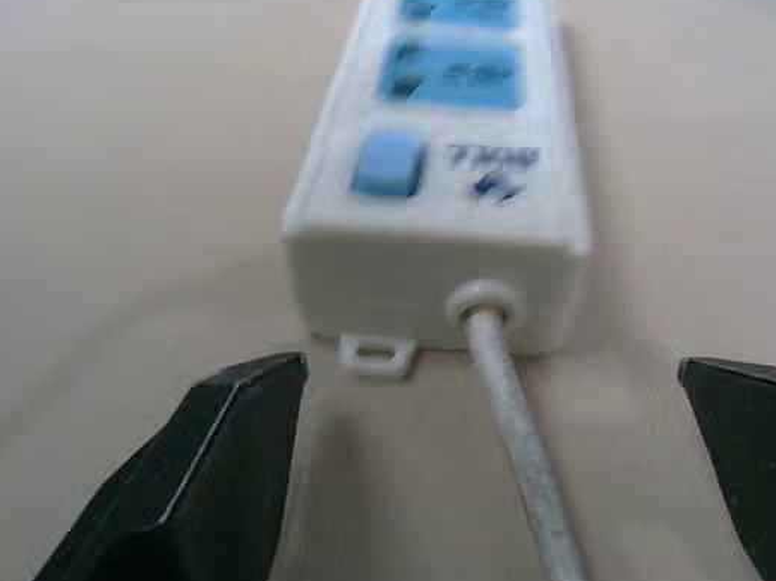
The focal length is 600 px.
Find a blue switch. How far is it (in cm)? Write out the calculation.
Location: (389, 164)
Endpoints: (357, 156), (422, 169)
Apparent span = √((422 - 357)² + (169 - 156)²) = 66 px
Actual span ≈ 1.2 cm
Distance from the camera = focal length × actual span / apparent span = 600 × 1.2 / 66 = 10.9 cm
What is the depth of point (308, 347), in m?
0.128
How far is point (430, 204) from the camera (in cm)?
10.9
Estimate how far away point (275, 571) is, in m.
0.098
